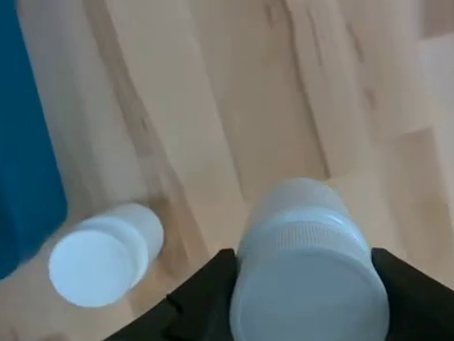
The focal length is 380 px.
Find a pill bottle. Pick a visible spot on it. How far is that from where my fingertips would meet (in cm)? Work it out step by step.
Where the fingertips would meet: at (311, 269), depth ≈ 10.9 cm
Pill bottle: at (309, 303), depth ≈ 8.6 cm
Ahead = object depth − fingertip depth = 8.6 − 10.9 = -2.3 cm
Right of the fingertips ≈ -0.3 cm
Down from the fingertips ≈ 0.4 cm
Total distance = √(ahead² + right² + down²) = √((-2.3)² + (-0.3)² + 0.4²) = 2.4 cm
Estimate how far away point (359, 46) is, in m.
0.236
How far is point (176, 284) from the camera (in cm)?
24.3
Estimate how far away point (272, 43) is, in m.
0.229
